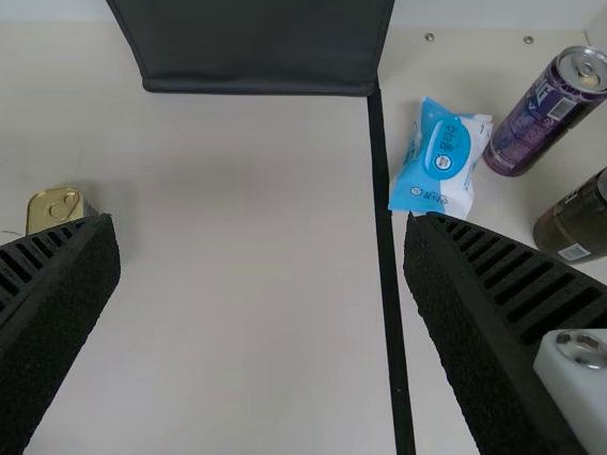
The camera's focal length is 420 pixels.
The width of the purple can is 54 mm.
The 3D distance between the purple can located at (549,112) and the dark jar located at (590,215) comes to 102 mm.
